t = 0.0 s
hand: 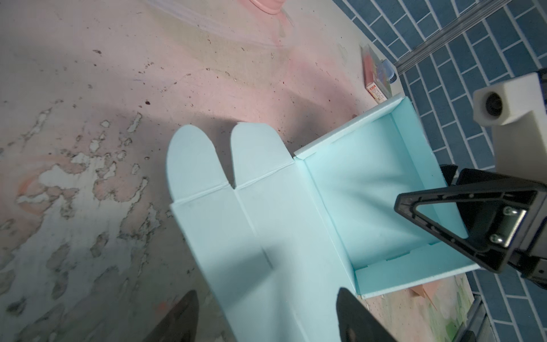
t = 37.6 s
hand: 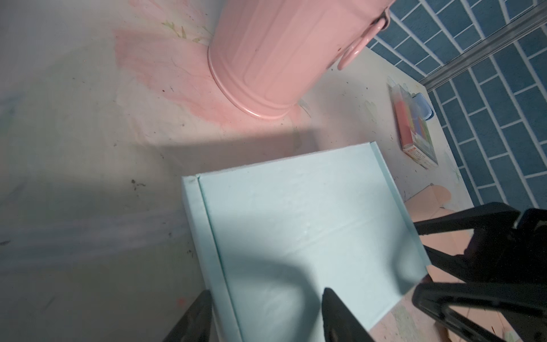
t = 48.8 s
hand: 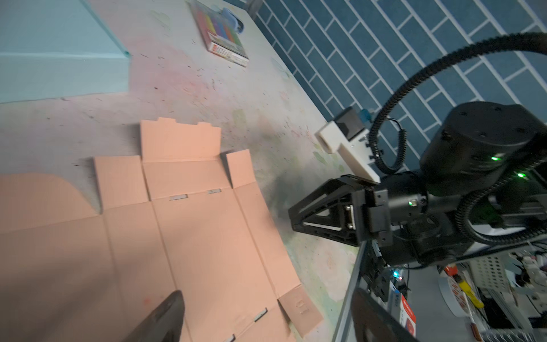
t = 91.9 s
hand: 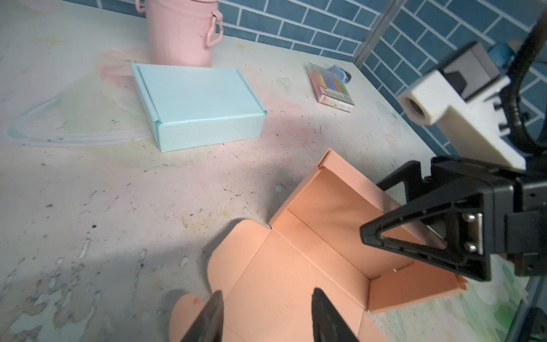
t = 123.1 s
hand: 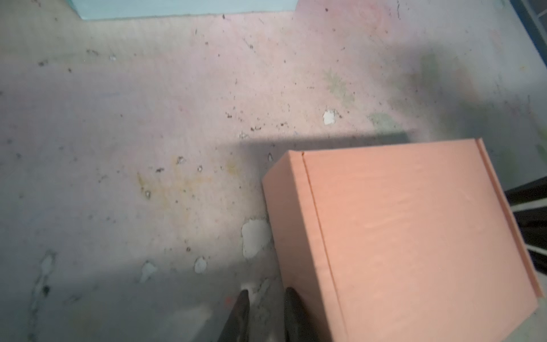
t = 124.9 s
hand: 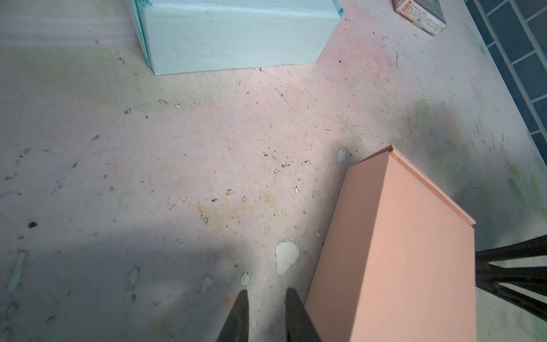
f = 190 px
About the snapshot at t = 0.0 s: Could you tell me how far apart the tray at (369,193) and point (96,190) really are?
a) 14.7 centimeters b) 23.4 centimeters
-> b)
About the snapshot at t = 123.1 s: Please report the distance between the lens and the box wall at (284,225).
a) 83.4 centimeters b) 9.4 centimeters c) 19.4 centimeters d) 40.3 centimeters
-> b)
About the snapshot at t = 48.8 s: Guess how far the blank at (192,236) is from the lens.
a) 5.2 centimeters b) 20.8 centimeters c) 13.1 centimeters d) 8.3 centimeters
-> b)
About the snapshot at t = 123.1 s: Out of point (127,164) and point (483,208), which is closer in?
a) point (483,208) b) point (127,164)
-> b)
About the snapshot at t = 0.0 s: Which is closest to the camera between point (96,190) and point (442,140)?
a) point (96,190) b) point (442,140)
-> a)
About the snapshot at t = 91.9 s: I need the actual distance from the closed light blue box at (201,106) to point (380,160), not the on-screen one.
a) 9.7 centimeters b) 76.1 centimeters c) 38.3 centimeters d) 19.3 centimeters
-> c)
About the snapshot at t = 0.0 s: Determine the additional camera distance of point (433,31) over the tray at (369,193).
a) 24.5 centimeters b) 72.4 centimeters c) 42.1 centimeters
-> c)
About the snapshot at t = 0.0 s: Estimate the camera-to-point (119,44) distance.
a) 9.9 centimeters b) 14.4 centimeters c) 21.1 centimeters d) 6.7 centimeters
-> b)
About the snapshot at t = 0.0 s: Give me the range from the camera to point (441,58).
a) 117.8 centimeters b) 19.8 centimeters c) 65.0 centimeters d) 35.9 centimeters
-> c)
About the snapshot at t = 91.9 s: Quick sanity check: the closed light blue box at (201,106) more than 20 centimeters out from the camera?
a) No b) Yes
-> b)
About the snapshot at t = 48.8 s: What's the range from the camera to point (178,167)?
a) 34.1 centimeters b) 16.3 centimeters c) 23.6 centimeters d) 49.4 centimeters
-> c)
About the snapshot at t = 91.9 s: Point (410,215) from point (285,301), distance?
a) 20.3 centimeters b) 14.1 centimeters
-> b)
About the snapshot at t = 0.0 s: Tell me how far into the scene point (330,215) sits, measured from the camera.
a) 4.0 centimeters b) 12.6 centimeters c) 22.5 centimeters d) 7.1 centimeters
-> c)
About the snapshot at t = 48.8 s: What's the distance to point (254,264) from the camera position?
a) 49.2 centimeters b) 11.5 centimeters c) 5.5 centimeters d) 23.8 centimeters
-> d)
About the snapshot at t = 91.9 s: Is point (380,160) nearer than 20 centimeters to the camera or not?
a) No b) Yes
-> a)
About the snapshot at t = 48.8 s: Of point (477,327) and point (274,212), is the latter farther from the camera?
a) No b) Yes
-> a)
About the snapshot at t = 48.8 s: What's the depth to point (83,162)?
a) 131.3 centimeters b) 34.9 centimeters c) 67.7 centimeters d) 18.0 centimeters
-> d)
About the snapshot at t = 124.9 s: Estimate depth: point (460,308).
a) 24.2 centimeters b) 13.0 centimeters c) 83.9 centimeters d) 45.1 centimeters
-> b)
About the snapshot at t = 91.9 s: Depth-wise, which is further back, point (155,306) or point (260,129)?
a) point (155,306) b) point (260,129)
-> b)
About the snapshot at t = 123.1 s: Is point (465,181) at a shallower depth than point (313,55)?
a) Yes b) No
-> a)
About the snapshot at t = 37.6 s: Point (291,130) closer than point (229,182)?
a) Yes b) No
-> b)
